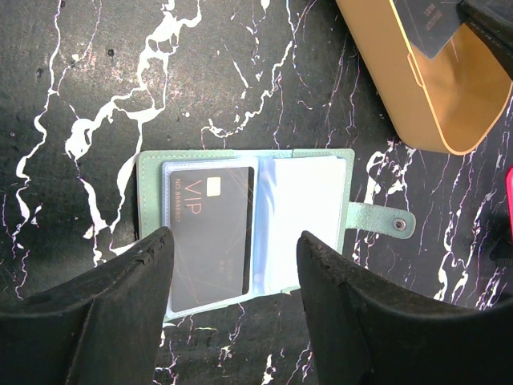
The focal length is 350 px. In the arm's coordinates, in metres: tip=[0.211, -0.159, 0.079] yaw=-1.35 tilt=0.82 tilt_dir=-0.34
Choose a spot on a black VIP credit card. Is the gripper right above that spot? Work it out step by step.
Black VIP credit card: pixel (208, 196)
Where the gripper would land: (186, 209)
Offset right in the picture ~ 0.013 m
Offset up in the picture ~ 0.006 m
Picture right, in the arm's axes = (cos(yaw), sin(yaw)) = (cos(-1.35), sin(-1.35)) = (0.219, -0.976)
Picture up, in the arm's axes = (-sin(yaw), cos(yaw)) = (0.976, 0.219)
Move = offset right * picture right + offset up * picture up = 0.013 * (0.219, -0.976) + 0.006 * (0.976, 0.219) = (0.009, -0.011) m
Goal = tip + move = (0.211, -0.159) + (0.009, -0.011) = (0.220, -0.170) m
Distance to move = sqrt(0.009**2 + (-0.011)**2) = 0.014 m
Lined up (within 0.02 m)? 0.014 < 0.02, so yes
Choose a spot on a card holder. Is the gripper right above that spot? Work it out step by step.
Card holder: pixel (296, 202)
Where the gripper would land: (186, 209)
Offset right in the picture ~ 0.076 m
Offset up in the picture ~ -0.004 m
Picture right, in the arm's axes = (cos(yaw), sin(yaw)) = (cos(-1.35), sin(-1.35)) = (0.219, -0.976)
Picture up, in the arm's axes = (-sin(yaw), cos(yaw)) = (0.976, 0.219)
Move = offset right * picture right + offset up * picture up = 0.076 * (0.219, -0.976) + (-0.004) * (0.976, 0.219) = (0.013, -0.075) m
Goal = tip + move = (0.211, -0.159) + (0.013, -0.075) = (0.224, -0.234) m
Distance to move = sqrt(0.013**2 + (-0.075)**2) = 0.076 m
Lined up (within 0.02 m)? 0.076 >= 0.02, so no
